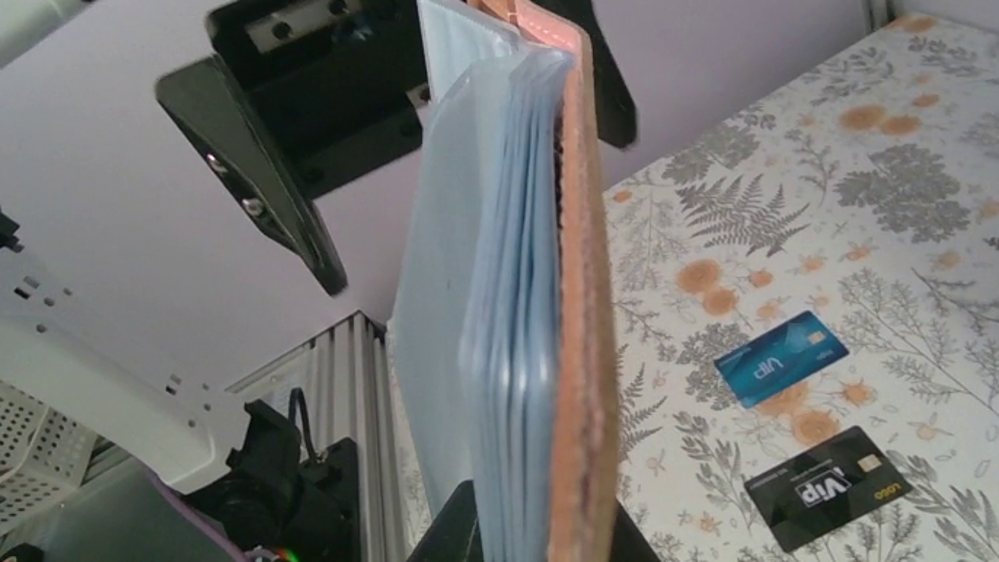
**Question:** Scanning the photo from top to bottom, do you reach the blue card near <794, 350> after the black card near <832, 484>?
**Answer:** no

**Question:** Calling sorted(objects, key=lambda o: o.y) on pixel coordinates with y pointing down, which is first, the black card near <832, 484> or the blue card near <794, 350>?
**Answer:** the blue card

